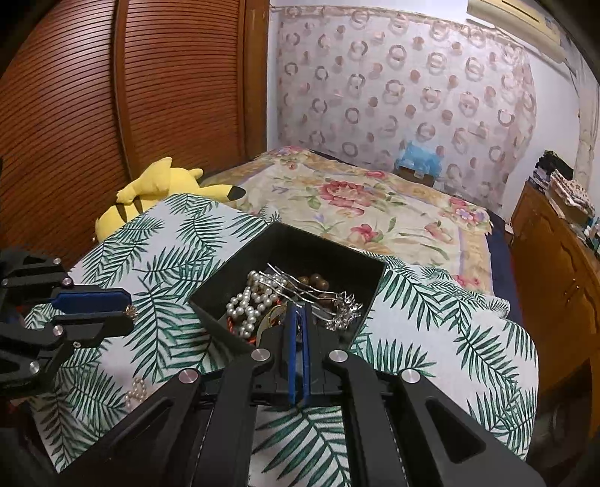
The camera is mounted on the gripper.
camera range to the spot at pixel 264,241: 243 mm.
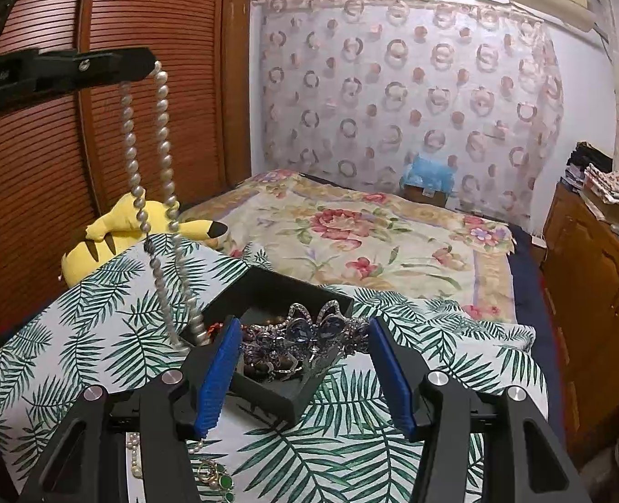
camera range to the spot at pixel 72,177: 699 mm.
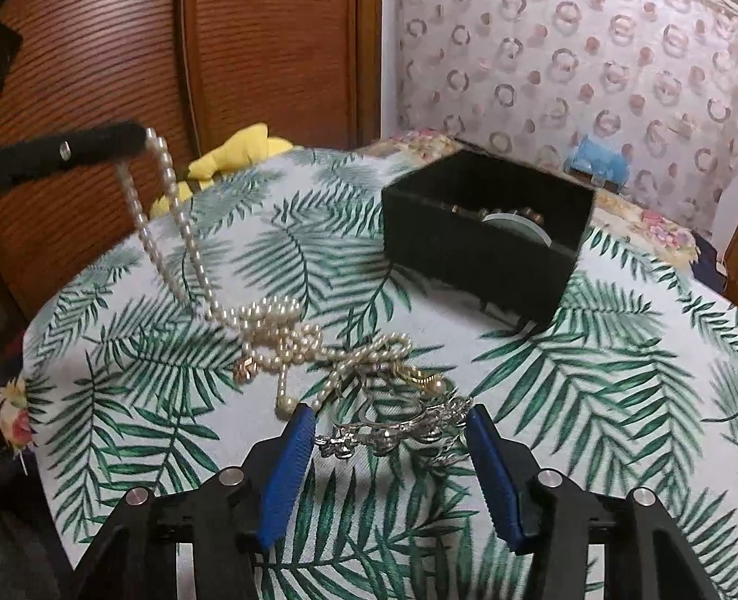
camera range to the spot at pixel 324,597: 93 mm.
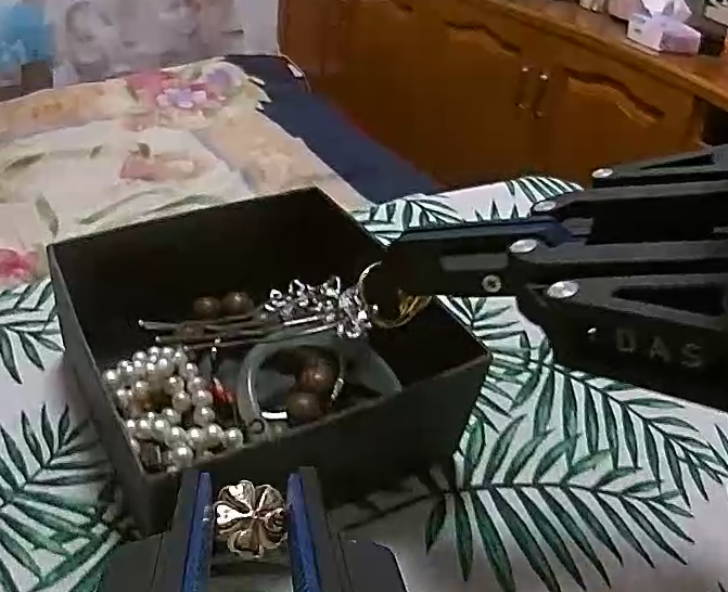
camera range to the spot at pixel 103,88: 1290 mm.
